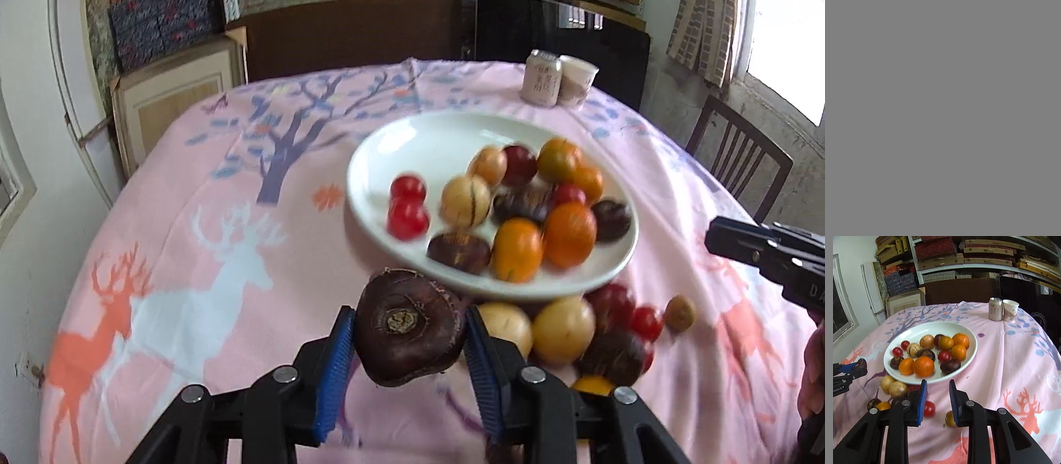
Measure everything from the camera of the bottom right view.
(1) I'm checking: the can seen at (x=995, y=309) further than 590 mm from the camera? Answer yes or no.
Solution: No
(2) More than 610 mm between the camera and the paper cup seen at (x=1010, y=309)? Answer yes or no.
Solution: No
(3) Tell me the distance from the camera to the spot at (x=969, y=421). (in mm) Roughly is fine.
Solution: 63
(4) Estimate the distance from the camera to the small brown-green fruit seen at (x=950, y=418). (in mm) Roughly is fine.
Solution: 145
(5) Estimate how far from the lens the plate seen at (x=937, y=327) is. (in mm) Roughly is fine.
Solution: 378
(6) Depth reading at the red tomato seen at (x=929, y=408), in mm? Roughly is fine.
Solution: 161
